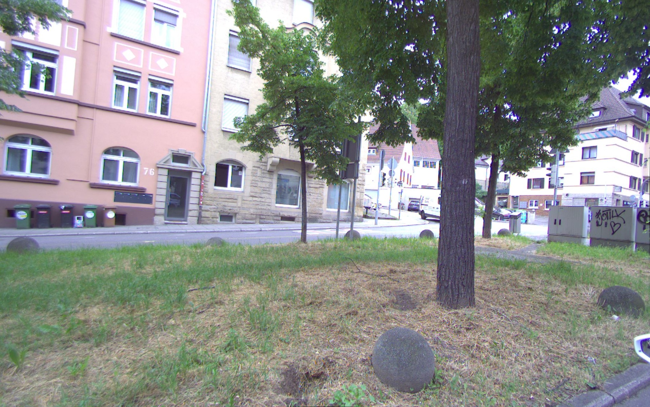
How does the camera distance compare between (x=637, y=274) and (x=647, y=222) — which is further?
(x=647, y=222)

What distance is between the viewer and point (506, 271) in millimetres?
5832

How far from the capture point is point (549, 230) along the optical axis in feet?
41.6

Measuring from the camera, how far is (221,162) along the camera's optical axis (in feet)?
71.0

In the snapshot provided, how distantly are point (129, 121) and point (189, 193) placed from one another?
3988 mm

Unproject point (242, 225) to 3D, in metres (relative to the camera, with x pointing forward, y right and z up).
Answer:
(15.98, -4.09, -0.90)

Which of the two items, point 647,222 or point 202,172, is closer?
point 647,222

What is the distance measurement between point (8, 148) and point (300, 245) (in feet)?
46.2

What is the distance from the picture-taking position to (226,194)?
57.2 ft

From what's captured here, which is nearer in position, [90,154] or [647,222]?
[647,222]

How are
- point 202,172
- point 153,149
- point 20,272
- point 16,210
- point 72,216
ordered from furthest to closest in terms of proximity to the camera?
point 202,172
point 153,149
point 72,216
point 16,210
point 20,272

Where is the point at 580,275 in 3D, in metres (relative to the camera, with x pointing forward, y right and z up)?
(5.79, 4.39, -1.16)

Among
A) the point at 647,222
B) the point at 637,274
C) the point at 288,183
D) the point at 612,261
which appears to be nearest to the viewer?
the point at 637,274

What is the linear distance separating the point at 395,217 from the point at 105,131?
1889cm

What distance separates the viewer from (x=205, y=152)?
1687 cm

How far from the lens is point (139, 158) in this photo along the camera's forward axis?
15.4 m

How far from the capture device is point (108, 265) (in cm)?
548

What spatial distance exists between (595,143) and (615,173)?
4086 mm

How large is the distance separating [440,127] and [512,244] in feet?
27.5

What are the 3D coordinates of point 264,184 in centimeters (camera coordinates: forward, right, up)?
(1842, -350, 114)

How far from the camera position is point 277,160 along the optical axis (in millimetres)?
18772

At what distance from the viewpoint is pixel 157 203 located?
51.9 ft

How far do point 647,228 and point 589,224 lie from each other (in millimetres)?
1488
